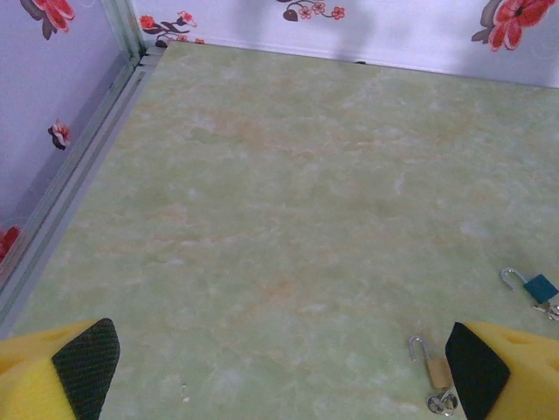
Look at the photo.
<question>Which side edge of the image does the blue padlock at (539, 287) manage to be nearer to than the brass padlock at (432, 372), left or right?</question>
<answer>Right</answer>
<question>If the brass padlock at (432, 372) were spun around to face directly toward the blue padlock at (539, 287), which side of the picture would it be facing, left or right?</question>
<answer>Right</answer>
<question>If the photo were a map with north at the top, would the blue padlock at (539, 287) be north of the brass padlock at (432, 372)?</question>
<answer>Yes</answer>
<question>If the photo is rotated 90 degrees clockwise, which ends up farther right: the blue padlock at (539, 287) or the brass padlock at (432, 372)?</question>
<answer>The blue padlock</answer>
